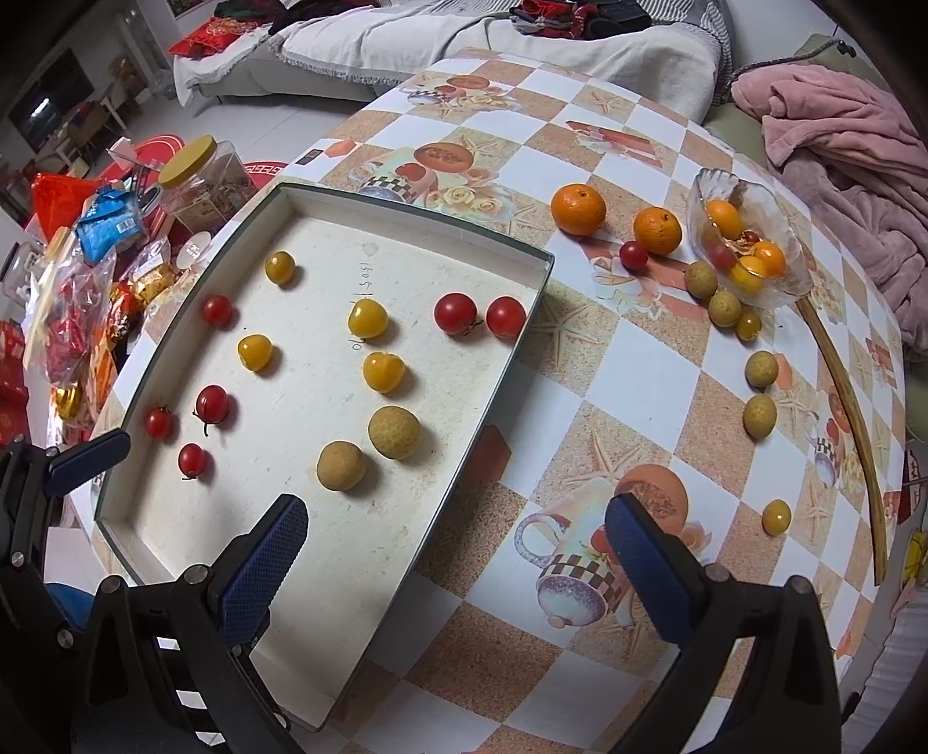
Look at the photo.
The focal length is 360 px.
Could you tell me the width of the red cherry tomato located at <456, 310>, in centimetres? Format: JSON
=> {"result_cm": 2.3}
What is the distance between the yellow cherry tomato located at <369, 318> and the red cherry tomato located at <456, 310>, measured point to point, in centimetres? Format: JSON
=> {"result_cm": 4.7}
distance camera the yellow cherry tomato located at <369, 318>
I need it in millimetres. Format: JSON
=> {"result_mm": 187}
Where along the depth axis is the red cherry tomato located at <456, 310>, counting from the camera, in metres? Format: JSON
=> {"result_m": 0.186}
